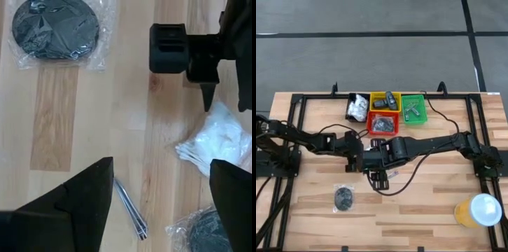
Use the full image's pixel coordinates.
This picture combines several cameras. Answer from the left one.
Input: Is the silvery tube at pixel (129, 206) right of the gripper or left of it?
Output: left
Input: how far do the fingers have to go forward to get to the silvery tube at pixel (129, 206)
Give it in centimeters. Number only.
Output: 12.8
